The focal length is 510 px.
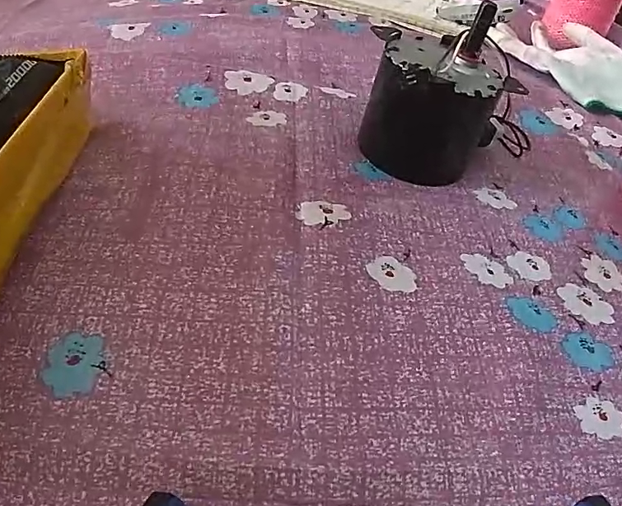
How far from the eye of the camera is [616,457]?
135 mm

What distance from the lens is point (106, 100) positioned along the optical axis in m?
0.257

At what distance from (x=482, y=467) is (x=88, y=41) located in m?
0.357

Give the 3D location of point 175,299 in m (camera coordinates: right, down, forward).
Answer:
(-0.045, 0.014, 0.162)

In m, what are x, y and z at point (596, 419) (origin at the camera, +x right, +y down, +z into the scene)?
(0.097, 0.054, 0.145)

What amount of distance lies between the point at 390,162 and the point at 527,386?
122 mm

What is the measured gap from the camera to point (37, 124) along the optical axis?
0.167 m

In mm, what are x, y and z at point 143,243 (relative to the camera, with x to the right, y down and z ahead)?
(-61, -5, 179)

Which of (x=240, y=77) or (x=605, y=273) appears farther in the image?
(x=240, y=77)

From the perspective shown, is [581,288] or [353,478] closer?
[353,478]

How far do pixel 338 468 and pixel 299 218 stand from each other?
10.3 centimetres

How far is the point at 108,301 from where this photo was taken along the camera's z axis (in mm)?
158

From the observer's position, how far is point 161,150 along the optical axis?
0.223m

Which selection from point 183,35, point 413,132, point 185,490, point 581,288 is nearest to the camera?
point 185,490

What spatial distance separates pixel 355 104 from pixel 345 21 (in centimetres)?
16.8

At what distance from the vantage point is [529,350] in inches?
6.46

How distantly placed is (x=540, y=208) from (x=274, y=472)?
187 millimetres

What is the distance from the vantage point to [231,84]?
0.280 metres

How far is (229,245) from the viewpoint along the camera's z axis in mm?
183

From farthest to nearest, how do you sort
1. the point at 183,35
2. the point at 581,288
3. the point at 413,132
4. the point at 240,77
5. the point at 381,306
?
the point at 183,35
the point at 240,77
the point at 413,132
the point at 581,288
the point at 381,306

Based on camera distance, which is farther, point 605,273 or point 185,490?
point 605,273

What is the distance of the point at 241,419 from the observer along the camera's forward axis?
0.436 feet

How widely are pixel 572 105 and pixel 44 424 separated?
386 millimetres
